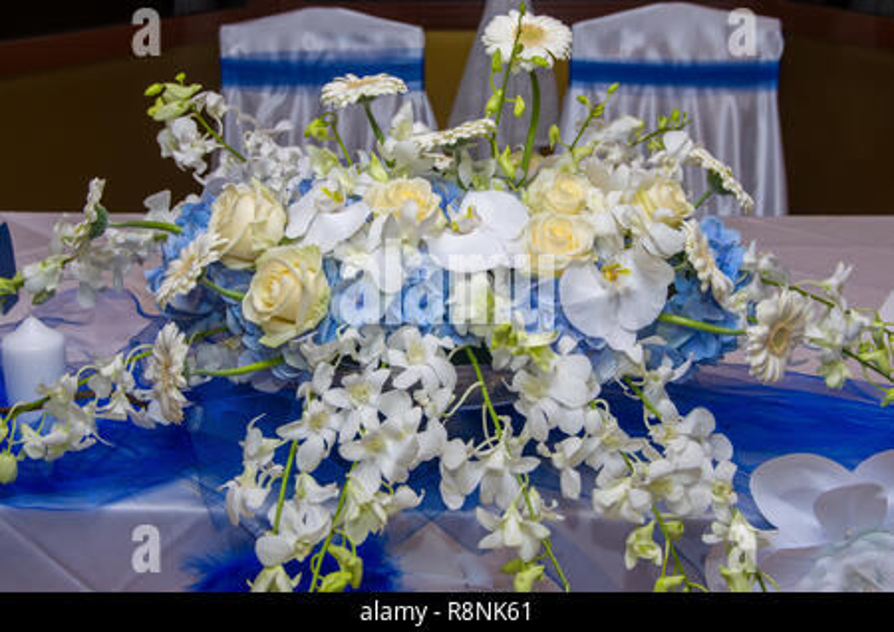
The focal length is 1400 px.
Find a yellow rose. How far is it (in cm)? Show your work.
Location: (287, 293)
Opposite edges: (267, 344), (304, 247)
Size in the image = √((304 - 267)² + (344 - 247)²) = 104 px
Physical size ≈ 8.1 cm
Distance from the camera = focal length × physical size / size in the image = 1400 × 8.1 / 104 = 109.0 cm
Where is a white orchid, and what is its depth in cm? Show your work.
Location: (616, 297)
Opposite edges: (567, 315), (672, 275)
Size in the image = √((672 - 567)² + (315 - 275)²) = 112 px
Physical size ≈ 8.8 cm
Distance from the camera = focal length × physical size / size in the image = 1400 × 8.8 / 112 = 110.0 cm
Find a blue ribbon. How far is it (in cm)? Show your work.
Location: (320, 68)
Opposite edges: (221, 72), (424, 66)
Size in the image = √((424 - 221)² + (72 - 66)²) = 203 px
Physical size ≈ 39.0 cm
Distance from the camera = focal length × physical size / size in the image = 1400 × 39.0 / 203 = 269.0 cm
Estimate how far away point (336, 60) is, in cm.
268.3
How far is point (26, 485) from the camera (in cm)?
122.2
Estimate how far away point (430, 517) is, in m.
1.159
